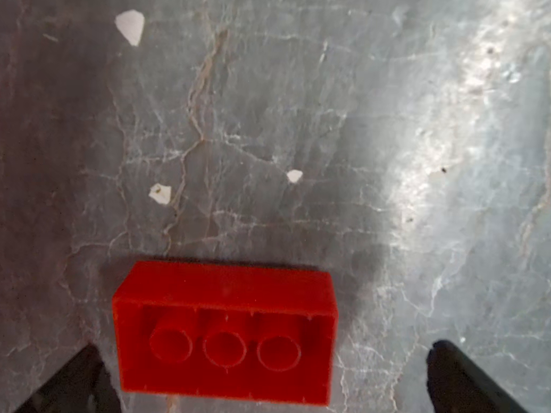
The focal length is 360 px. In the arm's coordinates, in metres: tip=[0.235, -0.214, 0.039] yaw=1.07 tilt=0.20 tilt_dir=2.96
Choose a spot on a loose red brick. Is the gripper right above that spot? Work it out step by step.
Loose red brick: at (225, 287)
Where the gripper would land: (269, 333)
Gap right in the picture ≈ -0.013 m
Gap up in the picture ≈ 0.010 m
Picture right, in the arm's axes = (cos(yaw), sin(yaw)) = (cos(1.07), sin(1.07)) = (0.480, 0.877)
Picture up, in the arm's axes = (-sin(yaw), cos(yaw)) = (-0.877, 0.480)
Move = gap right × picture right + gap up × picture up = -0.013 × (0.480, 0.877) + 0.010 × (-0.877, 0.480) = (-0.015, -0.007) m
Goal = tip + move = (0.235, -0.214) + (-0.015, -0.007) = (0.220, -0.221) m
Distance to move = √((-0.015)² + (-0.007)²) = 0.017 m
Lined up (within 0.02 m)? 0.017 < 0.02, so yes
